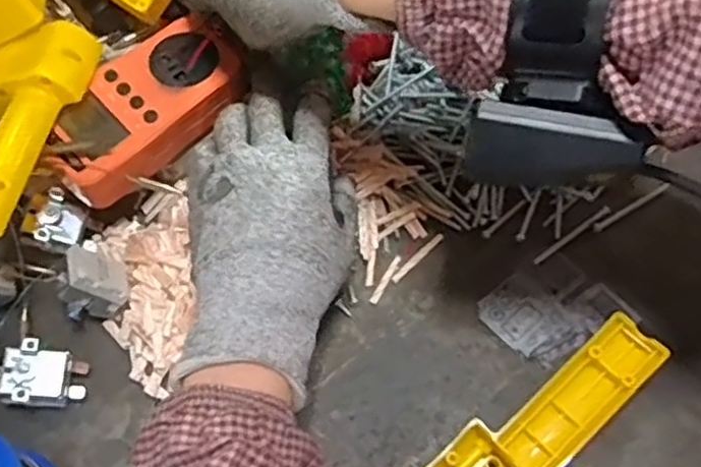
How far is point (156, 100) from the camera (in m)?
0.413
